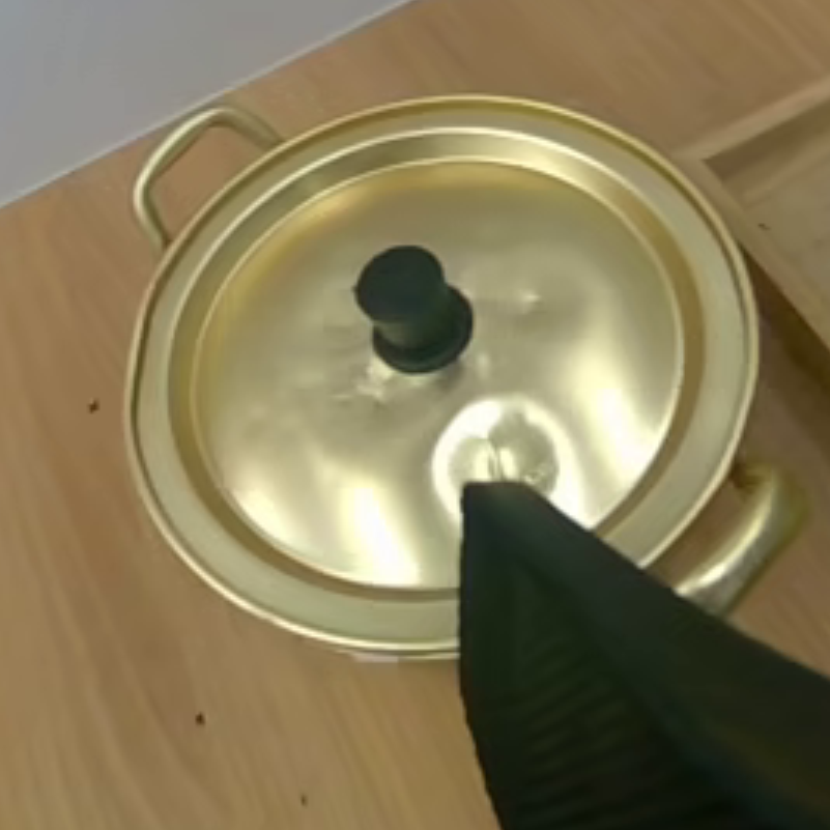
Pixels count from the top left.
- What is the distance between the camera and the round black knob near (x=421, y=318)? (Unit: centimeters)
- I'd estimate 30.2 cm.
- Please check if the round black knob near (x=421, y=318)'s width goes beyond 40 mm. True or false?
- false
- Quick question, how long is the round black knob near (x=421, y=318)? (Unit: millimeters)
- Somewhere around 33 mm.
